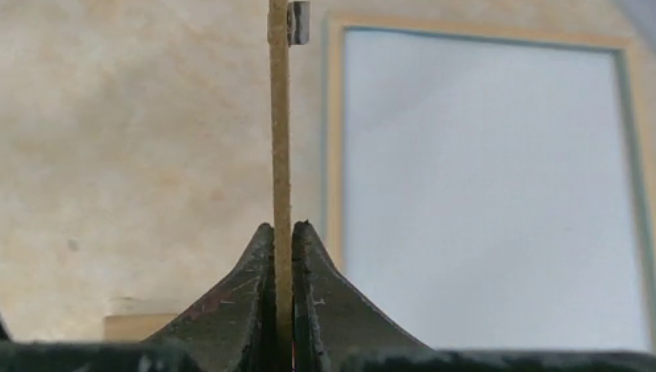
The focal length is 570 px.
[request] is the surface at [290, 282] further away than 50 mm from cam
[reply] yes
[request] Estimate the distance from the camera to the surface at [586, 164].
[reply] 598 mm.
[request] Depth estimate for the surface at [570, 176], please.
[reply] Its depth is about 592 mm.
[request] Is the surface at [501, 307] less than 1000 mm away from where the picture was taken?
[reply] yes
